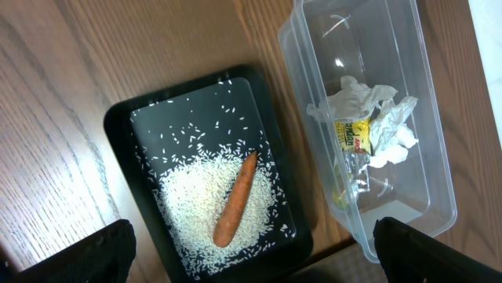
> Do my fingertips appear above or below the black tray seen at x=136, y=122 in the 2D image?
The fingertips appear below the black tray seen at x=136, y=122 in the 2D image.
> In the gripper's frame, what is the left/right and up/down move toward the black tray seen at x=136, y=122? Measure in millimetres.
Move 144mm to the left and 45mm down.
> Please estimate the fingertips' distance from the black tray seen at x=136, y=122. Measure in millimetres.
About 270mm straight-line.
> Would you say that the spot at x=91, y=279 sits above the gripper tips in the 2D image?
No.
